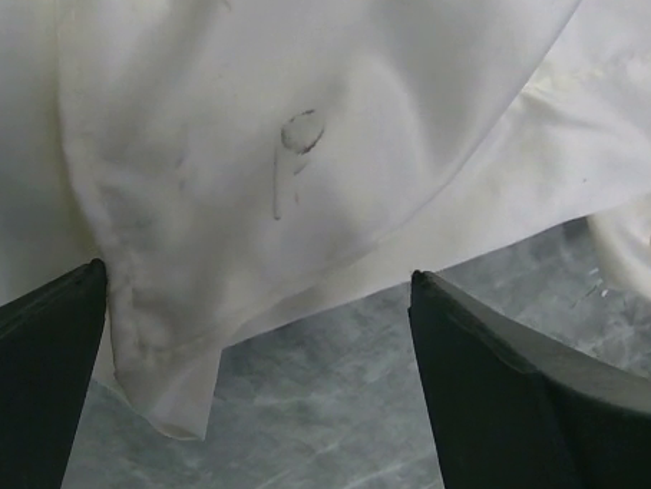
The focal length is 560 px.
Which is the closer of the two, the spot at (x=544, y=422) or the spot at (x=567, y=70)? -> the spot at (x=544, y=422)
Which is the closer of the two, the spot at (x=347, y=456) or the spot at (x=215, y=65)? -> the spot at (x=215, y=65)
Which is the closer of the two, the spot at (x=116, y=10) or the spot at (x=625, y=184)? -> the spot at (x=116, y=10)
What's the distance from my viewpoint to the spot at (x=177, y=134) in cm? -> 14.4 centimetres
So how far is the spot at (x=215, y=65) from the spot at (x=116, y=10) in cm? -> 2.7 centimetres
